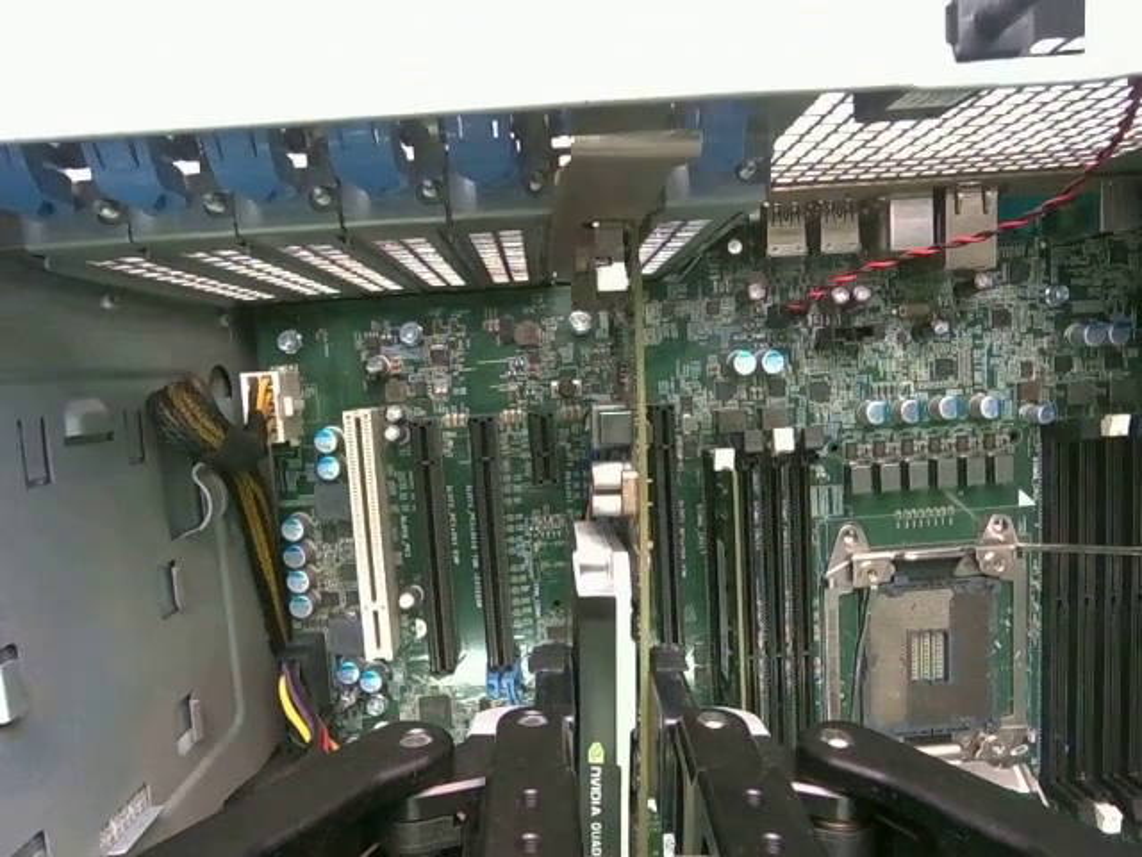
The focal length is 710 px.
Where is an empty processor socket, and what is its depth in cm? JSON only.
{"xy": [919, 652], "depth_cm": 25.7}
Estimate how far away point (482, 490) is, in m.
0.244
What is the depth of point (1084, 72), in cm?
9.6
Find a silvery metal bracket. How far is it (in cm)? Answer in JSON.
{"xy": [618, 179], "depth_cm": 12.5}
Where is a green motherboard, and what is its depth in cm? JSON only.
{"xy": [857, 375], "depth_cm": 24.8}
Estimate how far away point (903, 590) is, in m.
0.254
